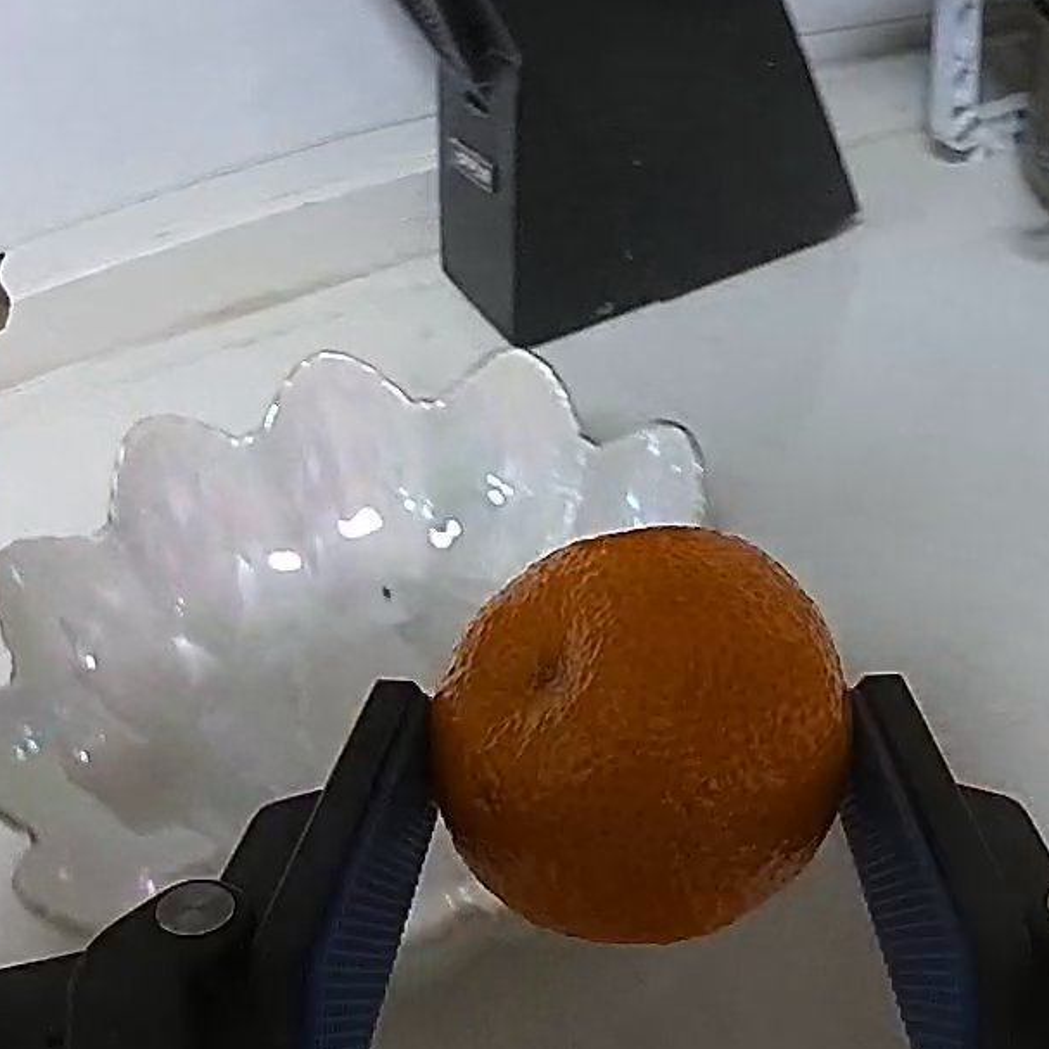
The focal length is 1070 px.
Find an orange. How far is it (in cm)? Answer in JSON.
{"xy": [642, 712], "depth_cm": 10.0}
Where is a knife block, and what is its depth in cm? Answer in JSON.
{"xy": [633, 135], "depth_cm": 38.9}
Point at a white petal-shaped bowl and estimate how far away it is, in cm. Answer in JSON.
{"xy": [201, 650], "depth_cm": 28.7}
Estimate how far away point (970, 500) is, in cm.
33.6
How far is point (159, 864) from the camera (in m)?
0.205
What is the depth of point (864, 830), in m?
0.104
